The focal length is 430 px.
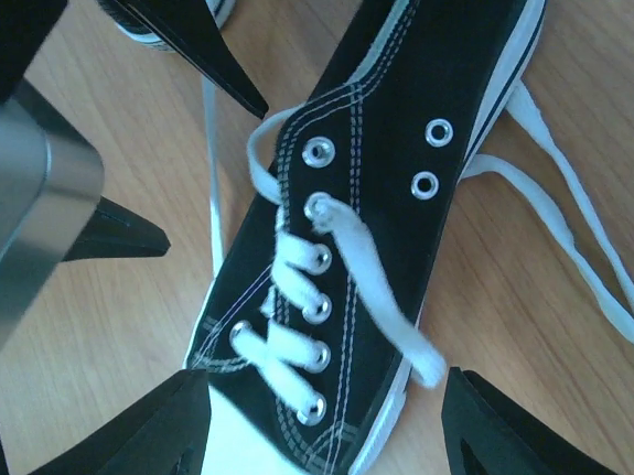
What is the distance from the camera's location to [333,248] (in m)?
0.142

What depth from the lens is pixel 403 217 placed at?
0.140 metres

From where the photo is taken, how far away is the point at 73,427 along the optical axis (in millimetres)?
238

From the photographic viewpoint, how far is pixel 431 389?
0.546 feet

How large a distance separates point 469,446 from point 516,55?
12.7cm

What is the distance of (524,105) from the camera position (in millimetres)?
162

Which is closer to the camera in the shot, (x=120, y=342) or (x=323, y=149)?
(x=323, y=149)

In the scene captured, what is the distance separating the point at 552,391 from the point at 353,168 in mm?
106

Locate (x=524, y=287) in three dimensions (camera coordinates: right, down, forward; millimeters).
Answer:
(76, 18, 158)

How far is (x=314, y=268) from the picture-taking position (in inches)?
5.52

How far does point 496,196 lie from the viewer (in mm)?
165

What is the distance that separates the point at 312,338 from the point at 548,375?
0.086 m

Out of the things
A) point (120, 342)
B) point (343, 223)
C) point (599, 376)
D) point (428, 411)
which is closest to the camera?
point (343, 223)

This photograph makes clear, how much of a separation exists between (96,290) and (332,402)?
0.165 m

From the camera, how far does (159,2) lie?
0.364 feet

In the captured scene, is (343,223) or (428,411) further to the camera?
(428,411)

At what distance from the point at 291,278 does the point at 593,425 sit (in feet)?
0.377

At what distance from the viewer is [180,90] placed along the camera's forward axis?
23.4cm

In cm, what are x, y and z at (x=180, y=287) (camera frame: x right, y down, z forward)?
(-6.9, 2.5, 21.9)

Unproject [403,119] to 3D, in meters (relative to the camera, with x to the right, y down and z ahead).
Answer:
(0.028, -0.038, 0.140)

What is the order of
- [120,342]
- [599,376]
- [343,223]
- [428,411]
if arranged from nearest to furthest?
1. [343,223]
2. [599,376]
3. [428,411]
4. [120,342]

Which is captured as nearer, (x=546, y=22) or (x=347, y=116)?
(x=347, y=116)

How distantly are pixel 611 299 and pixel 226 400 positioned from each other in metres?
0.139
